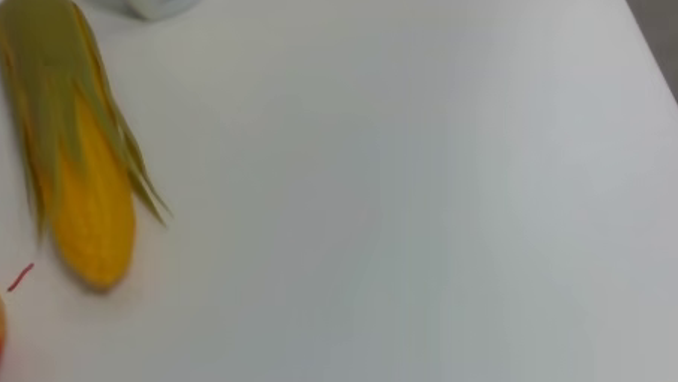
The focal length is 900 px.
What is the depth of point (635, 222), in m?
0.416
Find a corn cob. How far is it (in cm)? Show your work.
Location: (84, 165)
Edge pixels: (21, 150), (119, 109)
Size in pixels = sqrt((119 - 21)^2 + (150 - 109)^2) = 106 px
Actual size: about 4.8 cm
Depth = focal length * actual size / size in pixels = 900 * 4.8 / 106 = 40.8 cm
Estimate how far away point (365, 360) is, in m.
0.381
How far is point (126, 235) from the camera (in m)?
0.405
